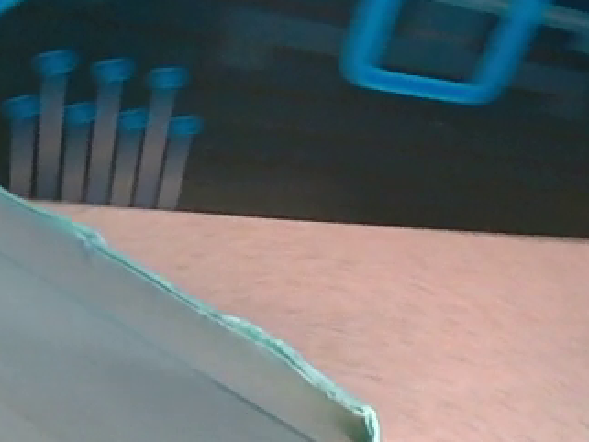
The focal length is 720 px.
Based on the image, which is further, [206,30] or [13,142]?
[13,142]

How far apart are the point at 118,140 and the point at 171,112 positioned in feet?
0.15

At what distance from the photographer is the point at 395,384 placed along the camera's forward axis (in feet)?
1.74

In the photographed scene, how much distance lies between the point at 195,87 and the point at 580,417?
39.5cm

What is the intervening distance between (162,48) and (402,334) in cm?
28.3

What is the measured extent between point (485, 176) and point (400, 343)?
185 mm

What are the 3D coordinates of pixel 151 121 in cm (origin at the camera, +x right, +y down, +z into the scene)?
(-10.5, -7.4, 54.4)

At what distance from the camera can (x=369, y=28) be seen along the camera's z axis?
1.711ft

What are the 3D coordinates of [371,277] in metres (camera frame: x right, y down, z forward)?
(0.066, 0.049, 0.609)

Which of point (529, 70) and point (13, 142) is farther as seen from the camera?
point (529, 70)

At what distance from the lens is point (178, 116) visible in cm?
54.4

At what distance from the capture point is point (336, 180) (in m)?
0.62

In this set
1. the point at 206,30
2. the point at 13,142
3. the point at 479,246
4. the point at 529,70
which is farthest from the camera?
the point at 479,246

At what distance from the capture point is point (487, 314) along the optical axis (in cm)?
61.1

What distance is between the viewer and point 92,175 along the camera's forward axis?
1.862 ft

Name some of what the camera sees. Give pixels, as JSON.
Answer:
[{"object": "thin sheet", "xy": [54, 332]}]

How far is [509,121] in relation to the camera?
60.5 cm

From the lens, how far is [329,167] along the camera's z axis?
1.985 feet
